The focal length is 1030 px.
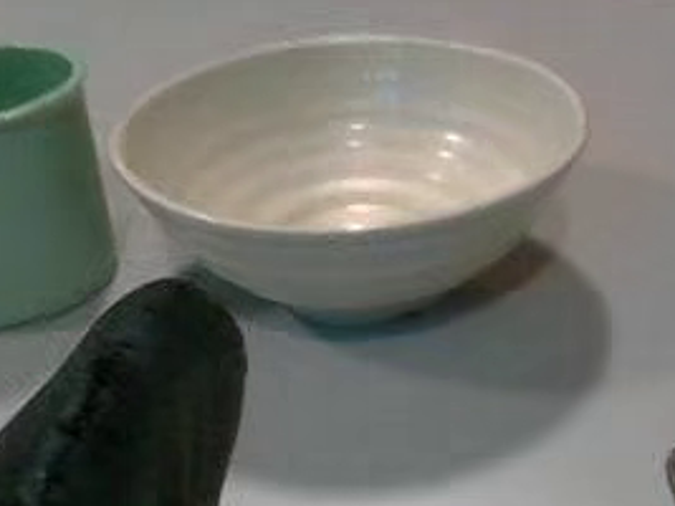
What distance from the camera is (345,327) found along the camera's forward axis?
1.098ft

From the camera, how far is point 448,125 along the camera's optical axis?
381 millimetres

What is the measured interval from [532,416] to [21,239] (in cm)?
17.5

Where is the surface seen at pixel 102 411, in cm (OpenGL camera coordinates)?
(-1.7, -1.1, -7.6)

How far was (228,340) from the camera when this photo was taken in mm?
99

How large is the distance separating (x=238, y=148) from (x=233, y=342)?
0.292 meters

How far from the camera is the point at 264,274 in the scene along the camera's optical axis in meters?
0.301

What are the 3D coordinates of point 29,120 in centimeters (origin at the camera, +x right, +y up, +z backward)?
(-9.6, 4.2, -33.3)

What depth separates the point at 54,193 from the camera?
0.350 m

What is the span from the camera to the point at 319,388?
1.016ft

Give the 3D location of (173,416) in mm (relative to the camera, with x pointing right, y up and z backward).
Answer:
(-13, -13, -83)

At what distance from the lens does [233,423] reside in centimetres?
10.1

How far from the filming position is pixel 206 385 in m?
0.091

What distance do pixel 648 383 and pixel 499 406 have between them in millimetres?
45

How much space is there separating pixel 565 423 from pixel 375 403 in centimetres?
5.5

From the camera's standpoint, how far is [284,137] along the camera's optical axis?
1.296 feet

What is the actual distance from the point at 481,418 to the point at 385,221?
10.5cm

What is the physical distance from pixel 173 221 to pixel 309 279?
41 millimetres
